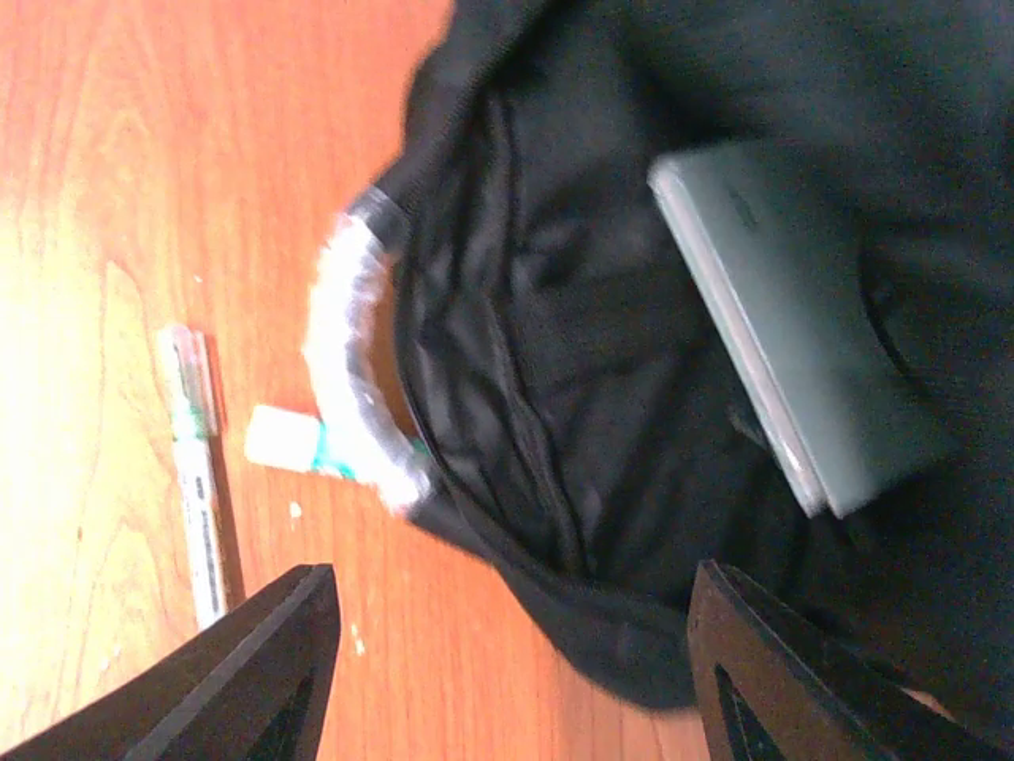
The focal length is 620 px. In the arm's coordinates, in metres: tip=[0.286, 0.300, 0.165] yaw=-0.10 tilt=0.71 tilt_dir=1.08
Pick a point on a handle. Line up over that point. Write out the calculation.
Handle: at (357, 373)
Going straight down, the gripper lands at: (393, 541)
Gap right in the picture ≈ -0.019 m
Gap up in the picture ≈ 0.056 m
Picture right, in the arm's axes = (cos(yaw), sin(yaw)) = (cos(-0.10), sin(-0.10)) = (0.995, -0.100)
Picture up, in the arm's axes = (-sin(yaw), cos(yaw)) = (0.100, 0.995)
Move = gap right × picture right + gap up × picture up = -0.019 × (0.995, -0.100) + 0.056 × (0.100, 0.995) = (-0.013, 0.058) m
New position = tip + move = (0.286, 0.300) + (-0.013, 0.058) = (0.273, 0.358) m
Distance to move = √((-0.013)² + 0.058²) = 0.059 m
Already lined up (within 0.02 m)? 0.059 ≥ 0.02, so no
